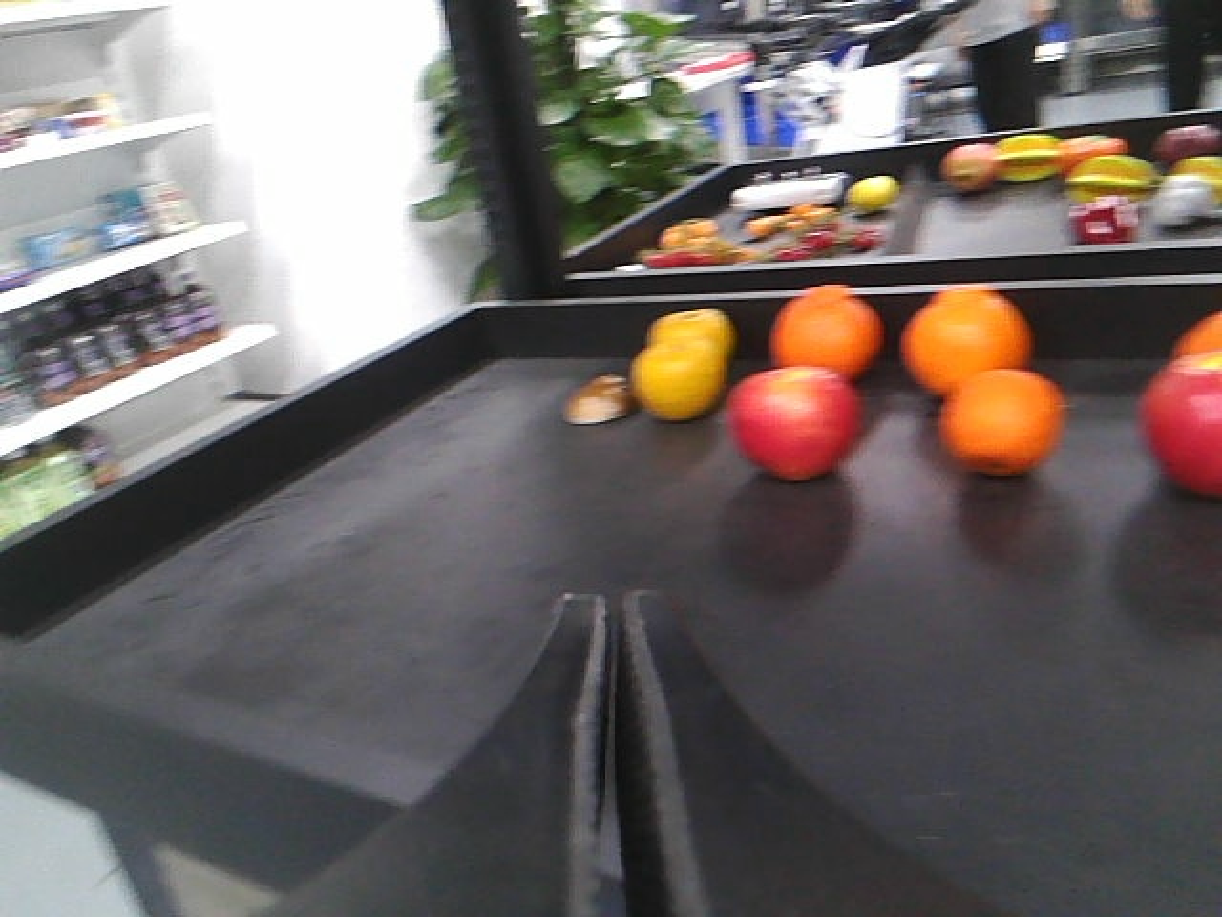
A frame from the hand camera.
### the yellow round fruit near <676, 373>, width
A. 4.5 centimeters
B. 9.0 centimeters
B.

